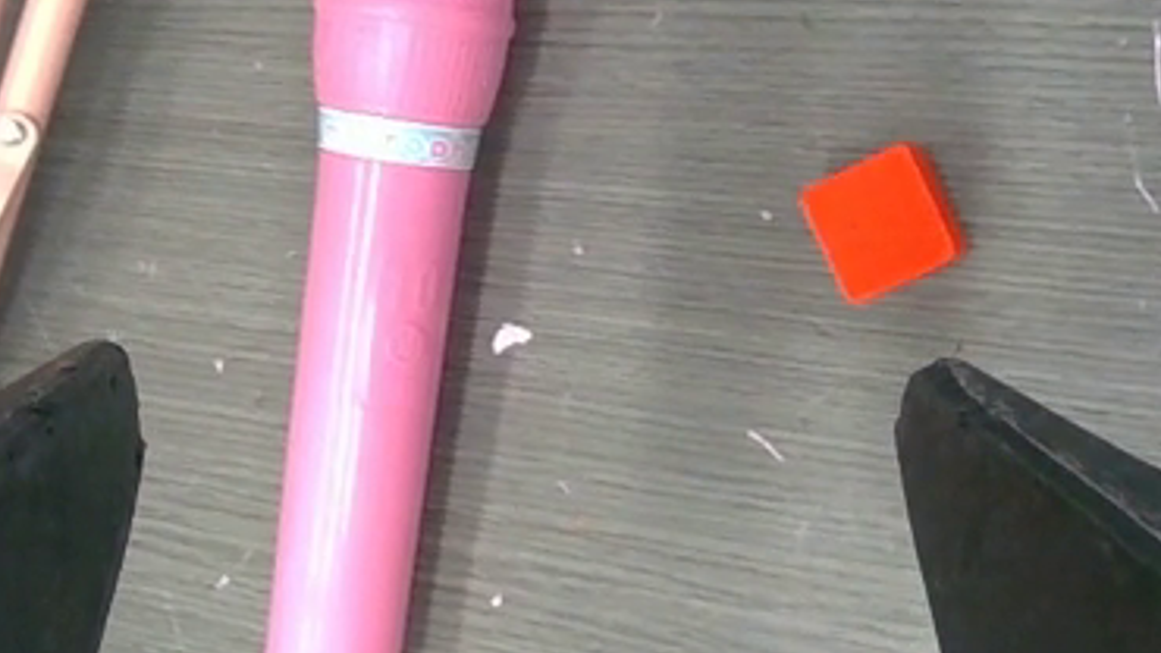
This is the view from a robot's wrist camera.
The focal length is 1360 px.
Input: Is the pink mic closer to the image's right edge than to its left edge?
Output: No
Input: Numbering them 1 and 2 from the right in this photo, which gets number 1, the red block at <880, 221> or the pink mic?
Output: The red block
Input: Which direction, right or left, would you tug the red block at <880, 221> to get it nearer the middle of the image?
Output: Left
